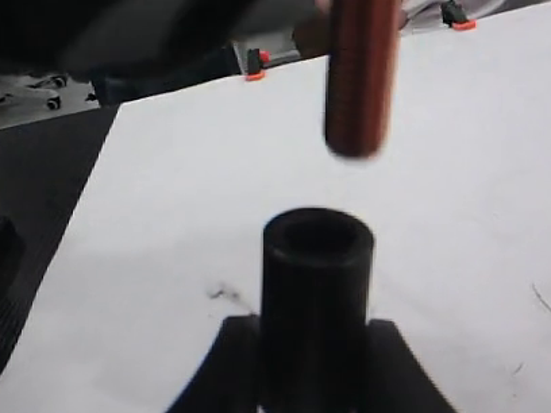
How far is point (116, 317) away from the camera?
34.2cm

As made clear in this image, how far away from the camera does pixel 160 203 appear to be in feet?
1.452

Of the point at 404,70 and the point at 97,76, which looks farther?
the point at 404,70

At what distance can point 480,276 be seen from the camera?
0.297 meters

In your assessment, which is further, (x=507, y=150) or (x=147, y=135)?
(x=147, y=135)

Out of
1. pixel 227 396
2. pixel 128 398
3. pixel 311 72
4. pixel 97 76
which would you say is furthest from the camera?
pixel 311 72

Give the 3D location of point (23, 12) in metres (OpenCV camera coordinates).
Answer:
(-0.037, -0.029, 0.100)

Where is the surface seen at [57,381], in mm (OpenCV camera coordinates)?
(-100, 80, 312)

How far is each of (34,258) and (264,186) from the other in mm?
149

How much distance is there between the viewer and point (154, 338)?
321 mm

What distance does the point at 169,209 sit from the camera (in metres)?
0.429

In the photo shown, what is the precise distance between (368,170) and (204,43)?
0.298 metres

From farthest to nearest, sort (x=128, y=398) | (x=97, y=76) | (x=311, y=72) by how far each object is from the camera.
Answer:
1. (x=311, y=72)
2. (x=128, y=398)
3. (x=97, y=76)

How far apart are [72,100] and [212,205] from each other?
250.6 cm

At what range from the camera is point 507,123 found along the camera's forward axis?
41.5 cm

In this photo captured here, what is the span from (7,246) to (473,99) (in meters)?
0.330

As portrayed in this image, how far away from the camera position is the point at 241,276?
0.346 m

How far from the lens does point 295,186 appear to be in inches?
16.27

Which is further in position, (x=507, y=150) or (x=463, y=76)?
(x=463, y=76)

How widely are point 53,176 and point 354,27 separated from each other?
48.6 cm

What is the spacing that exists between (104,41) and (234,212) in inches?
11.92

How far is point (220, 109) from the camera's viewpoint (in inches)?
22.26

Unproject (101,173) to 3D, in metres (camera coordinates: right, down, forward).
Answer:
(-0.131, -0.025, 0.509)
